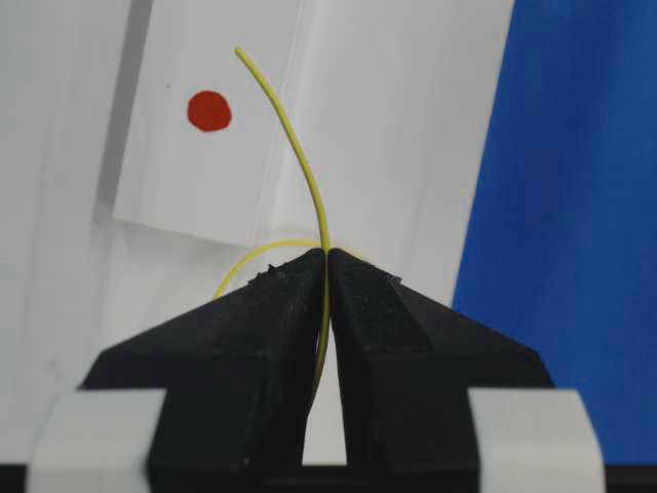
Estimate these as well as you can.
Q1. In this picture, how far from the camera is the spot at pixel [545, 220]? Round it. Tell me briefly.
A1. Its depth is about 29 centimetres.

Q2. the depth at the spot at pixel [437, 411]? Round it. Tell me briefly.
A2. Somewhere near 7 centimetres.

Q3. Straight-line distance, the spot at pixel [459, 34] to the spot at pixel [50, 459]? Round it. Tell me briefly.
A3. Best guess: 26 centimetres.

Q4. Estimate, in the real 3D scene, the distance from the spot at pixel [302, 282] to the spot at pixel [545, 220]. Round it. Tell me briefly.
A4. Around 20 centimetres, point to point.

